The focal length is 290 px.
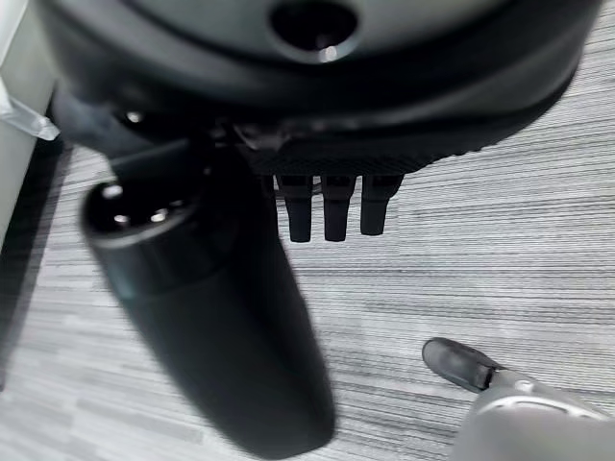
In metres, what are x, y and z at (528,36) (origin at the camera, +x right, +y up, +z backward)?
(0.036, 0.033, -0.046)

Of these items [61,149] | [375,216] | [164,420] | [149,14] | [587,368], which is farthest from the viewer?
[61,149]

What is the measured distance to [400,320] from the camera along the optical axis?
59.9cm

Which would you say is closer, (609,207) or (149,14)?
(149,14)

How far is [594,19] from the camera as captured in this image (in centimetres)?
5.3

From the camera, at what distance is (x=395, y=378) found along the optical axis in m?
0.58

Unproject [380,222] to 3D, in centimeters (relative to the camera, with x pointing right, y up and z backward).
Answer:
(4.4, 1.1, -17.2)

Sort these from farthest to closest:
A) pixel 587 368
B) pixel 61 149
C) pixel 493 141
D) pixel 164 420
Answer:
pixel 61 149
pixel 164 420
pixel 587 368
pixel 493 141

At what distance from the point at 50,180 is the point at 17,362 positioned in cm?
70.1

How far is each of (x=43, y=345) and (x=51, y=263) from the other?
0.933ft

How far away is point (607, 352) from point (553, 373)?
0.09 meters

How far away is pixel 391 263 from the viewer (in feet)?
2.07

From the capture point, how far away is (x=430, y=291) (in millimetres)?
590

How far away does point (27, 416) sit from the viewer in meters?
0.92

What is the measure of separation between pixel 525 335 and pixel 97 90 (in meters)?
0.66

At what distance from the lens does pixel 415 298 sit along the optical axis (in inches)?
23.55

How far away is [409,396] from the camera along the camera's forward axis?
56.4cm

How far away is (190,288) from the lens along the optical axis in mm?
48

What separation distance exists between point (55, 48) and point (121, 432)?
3.391 ft

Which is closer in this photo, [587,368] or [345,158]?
[345,158]

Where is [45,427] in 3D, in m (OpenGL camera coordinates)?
(-0.801, -0.577, -0.881)

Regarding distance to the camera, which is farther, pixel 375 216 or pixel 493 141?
pixel 375 216

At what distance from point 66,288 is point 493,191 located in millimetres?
1288
